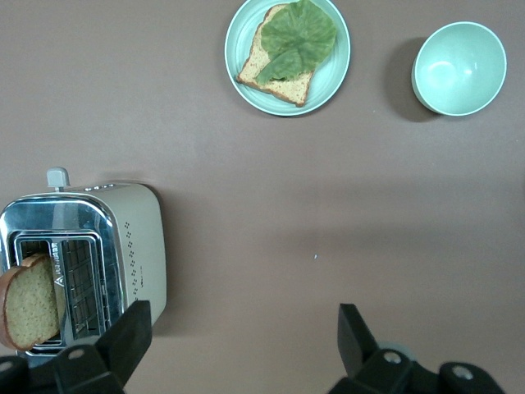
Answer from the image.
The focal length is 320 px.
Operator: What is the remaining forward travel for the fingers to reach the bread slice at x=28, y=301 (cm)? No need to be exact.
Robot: around 21 cm
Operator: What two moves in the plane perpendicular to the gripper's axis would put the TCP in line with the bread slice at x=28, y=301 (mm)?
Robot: left 276 mm and down 78 mm
